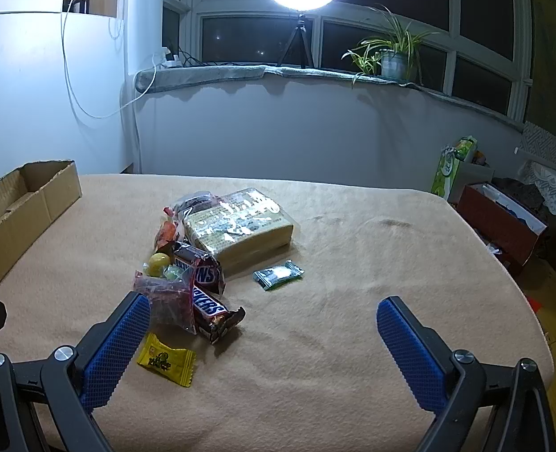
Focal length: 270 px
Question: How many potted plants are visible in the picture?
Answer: One potted plant.

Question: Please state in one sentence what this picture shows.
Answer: The picture shows two blue gripper fingers in front of a tan surface holding a pile of small wrapped packets and a larger, light-coloured package.

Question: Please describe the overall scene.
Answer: A broad tan surface holds a cluster of small, shiny packets beside a larger pale package, with an open cardboard box at the left edge. Two blue gripper fingers extend into the foreground. Behind the surface are a pale wall, dark windows, a bright lamp on a stand and a leafy plant on the ledge.

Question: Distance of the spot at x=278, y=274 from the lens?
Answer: 27.4 cm

